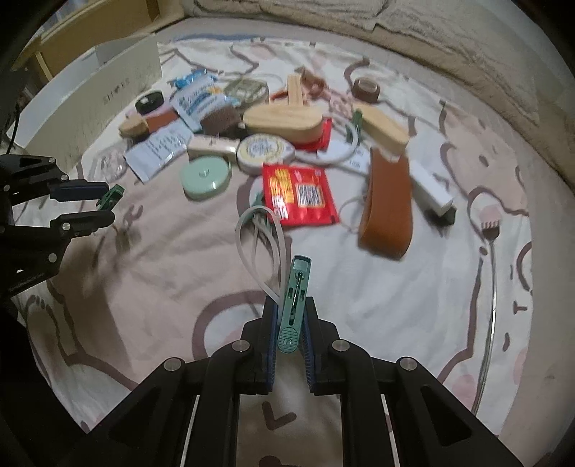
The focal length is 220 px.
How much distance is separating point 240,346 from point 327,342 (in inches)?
1.27

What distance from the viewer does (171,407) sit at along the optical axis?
0.044m

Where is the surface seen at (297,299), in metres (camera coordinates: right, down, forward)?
(0.004, 0.025, 0.101)

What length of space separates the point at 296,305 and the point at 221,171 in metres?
0.143

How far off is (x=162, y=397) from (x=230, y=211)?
156 millimetres

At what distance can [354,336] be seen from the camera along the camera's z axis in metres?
0.146

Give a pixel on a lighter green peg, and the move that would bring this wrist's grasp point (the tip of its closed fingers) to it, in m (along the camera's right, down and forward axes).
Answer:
[292,305], offset (0.000, -0.009, -0.030)

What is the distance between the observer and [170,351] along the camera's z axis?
5.19 inches

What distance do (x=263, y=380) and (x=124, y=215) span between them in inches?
7.64

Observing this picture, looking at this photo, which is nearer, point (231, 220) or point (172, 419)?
point (172, 419)

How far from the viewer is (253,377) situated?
0.061 m

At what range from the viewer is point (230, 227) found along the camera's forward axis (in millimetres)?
180

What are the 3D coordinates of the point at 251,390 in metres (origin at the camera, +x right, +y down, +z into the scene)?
(-0.012, 0.047, 0.060)

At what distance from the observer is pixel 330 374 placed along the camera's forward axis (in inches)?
2.47

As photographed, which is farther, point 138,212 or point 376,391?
point 138,212

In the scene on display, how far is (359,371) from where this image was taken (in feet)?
0.190

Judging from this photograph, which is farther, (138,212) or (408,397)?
(138,212)

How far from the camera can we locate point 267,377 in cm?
6.3

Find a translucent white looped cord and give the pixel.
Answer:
[261,252]
